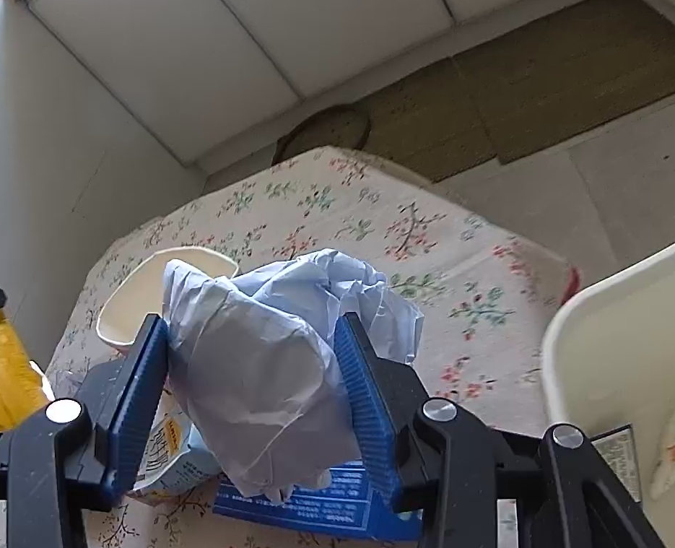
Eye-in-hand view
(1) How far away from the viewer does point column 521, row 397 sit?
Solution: 236 millimetres.
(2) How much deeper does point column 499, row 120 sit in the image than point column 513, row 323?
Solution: 482 millimetres.
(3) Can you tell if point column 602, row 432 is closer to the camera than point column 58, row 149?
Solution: Yes.
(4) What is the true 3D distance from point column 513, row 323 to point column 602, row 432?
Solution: 252 millimetres.
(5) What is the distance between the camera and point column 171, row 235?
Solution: 533 millimetres.
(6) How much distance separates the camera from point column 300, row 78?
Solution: 957 millimetres.
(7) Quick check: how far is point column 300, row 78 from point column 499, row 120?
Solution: 471 millimetres.
